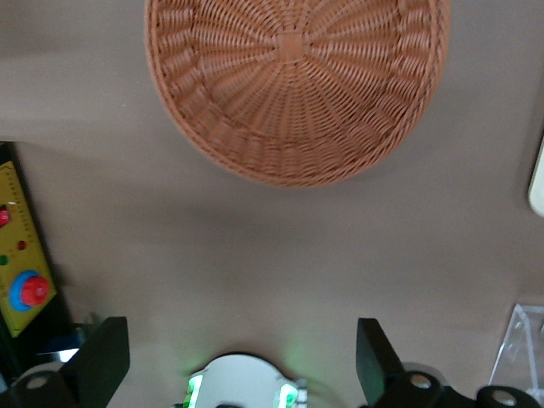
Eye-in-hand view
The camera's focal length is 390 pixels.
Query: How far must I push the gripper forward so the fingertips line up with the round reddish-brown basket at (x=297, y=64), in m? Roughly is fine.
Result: around 0.29 metres
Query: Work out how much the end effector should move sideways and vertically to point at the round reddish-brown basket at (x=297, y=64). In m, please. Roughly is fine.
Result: 0.04 metres right, 0.15 metres up
